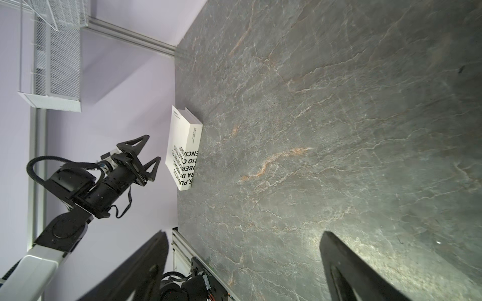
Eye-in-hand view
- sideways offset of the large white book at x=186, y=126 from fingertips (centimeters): left 15.8
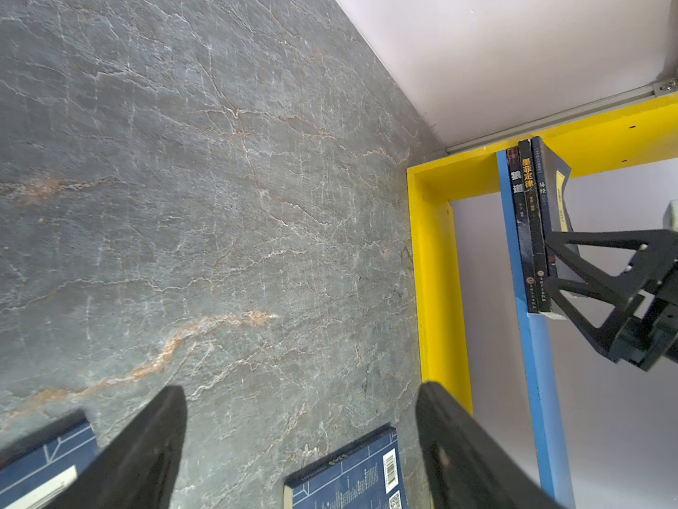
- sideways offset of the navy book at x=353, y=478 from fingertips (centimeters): right 5.9
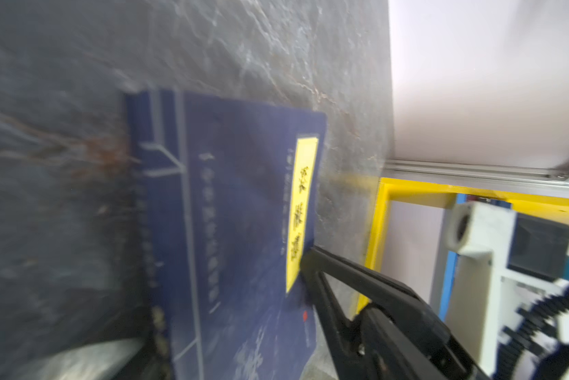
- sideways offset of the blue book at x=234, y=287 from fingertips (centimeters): left 1.6
